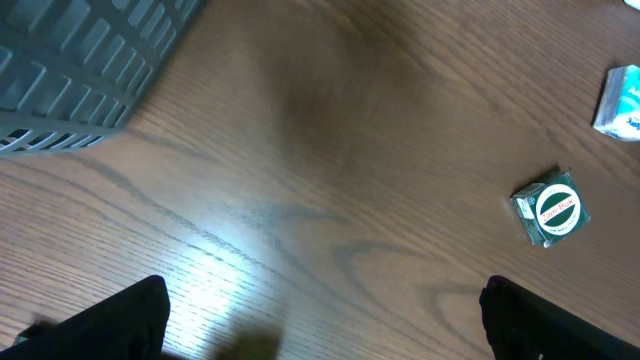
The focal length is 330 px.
Measured along the approach axis, the fingertips are short of the green packet at [547, 203] by 234 millimetres.
Measured along the approach axis, the fingertips are short of the teal packet at [616, 123] by 279 millimetres.
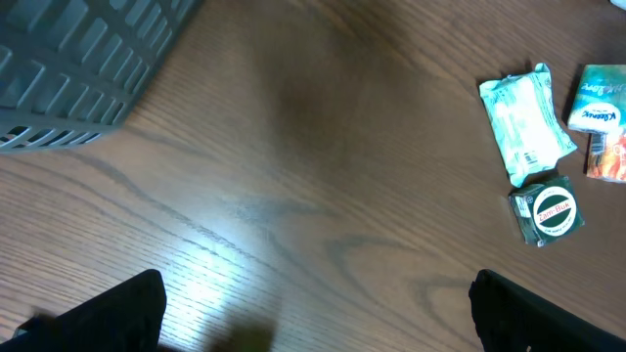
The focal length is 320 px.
Measured along the approach axis, the fingertips are short of the small barcode at [599, 140] by 282 millimetres.
Measured along the approach axis, the fingertips are short of the round logo at [555, 203] by 236 millimetres.
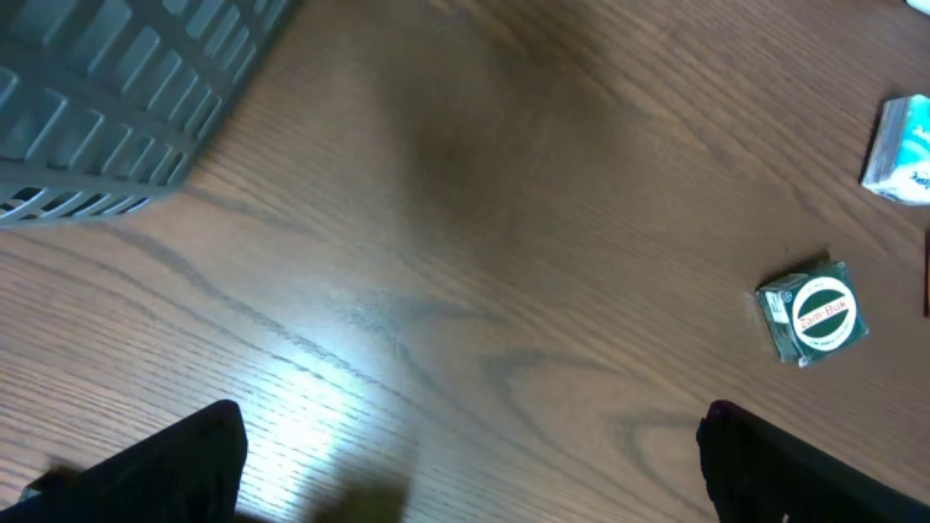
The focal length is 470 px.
Measured along the approach axis, the fingertips are short of the green packet at [808, 302] by 233 millimetres.
